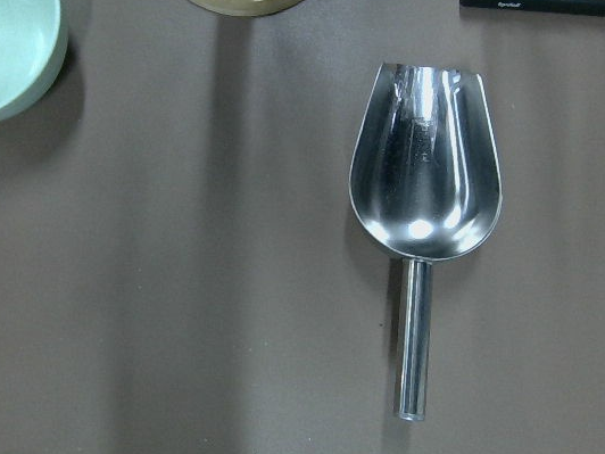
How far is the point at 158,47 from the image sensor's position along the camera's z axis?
1.243ft

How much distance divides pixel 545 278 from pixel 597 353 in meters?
0.06

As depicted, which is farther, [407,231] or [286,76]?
[286,76]

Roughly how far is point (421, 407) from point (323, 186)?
159 millimetres

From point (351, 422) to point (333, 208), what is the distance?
5.77 inches

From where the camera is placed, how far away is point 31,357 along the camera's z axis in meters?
0.36

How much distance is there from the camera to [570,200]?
1.226 feet

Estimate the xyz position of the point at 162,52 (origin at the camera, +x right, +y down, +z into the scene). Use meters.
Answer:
(-0.101, -0.126, 0.378)

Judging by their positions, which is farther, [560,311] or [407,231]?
[560,311]

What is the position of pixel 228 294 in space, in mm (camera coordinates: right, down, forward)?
(-52, 46, 363)

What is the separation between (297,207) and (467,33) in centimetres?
17.9

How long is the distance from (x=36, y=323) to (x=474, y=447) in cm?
31.0

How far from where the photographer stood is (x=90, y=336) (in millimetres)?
359

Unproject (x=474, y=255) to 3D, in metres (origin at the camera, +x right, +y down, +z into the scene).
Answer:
(0.120, 0.020, 0.369)

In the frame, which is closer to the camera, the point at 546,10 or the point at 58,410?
the point at 58,410

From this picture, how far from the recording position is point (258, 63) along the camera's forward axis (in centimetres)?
37.9

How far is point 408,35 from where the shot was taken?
383 millimetres

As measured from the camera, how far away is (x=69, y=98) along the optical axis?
37.4 centimetres

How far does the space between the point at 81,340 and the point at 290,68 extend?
240 mm

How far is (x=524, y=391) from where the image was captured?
36.0 centimetres

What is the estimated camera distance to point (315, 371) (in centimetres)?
35.9
